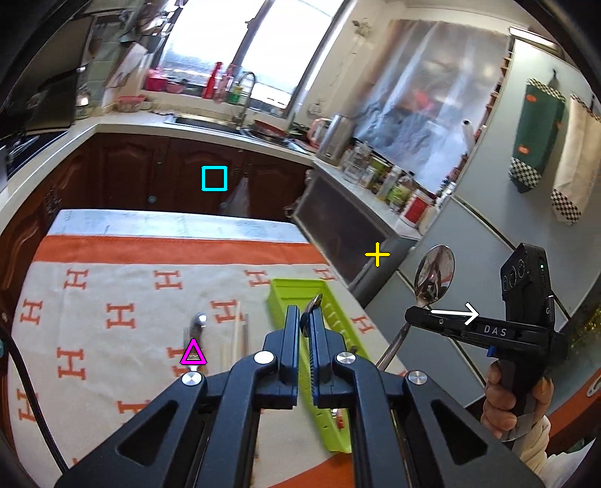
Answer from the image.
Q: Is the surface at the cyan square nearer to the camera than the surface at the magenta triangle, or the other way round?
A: surface at the magenta triangle
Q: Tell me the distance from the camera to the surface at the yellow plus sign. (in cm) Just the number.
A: 82.4
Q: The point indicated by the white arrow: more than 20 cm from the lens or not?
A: yes
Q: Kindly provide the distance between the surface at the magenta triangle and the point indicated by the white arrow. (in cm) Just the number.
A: 71.2
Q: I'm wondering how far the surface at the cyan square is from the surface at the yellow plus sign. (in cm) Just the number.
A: 78.3
